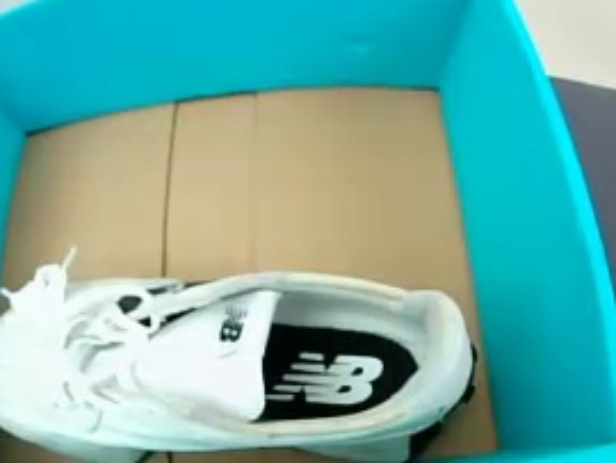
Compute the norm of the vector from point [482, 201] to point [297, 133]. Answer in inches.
5.7

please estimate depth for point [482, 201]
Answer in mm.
296

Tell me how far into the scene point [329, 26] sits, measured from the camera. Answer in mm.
318

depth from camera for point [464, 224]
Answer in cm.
32.8

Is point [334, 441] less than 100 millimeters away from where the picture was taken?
No

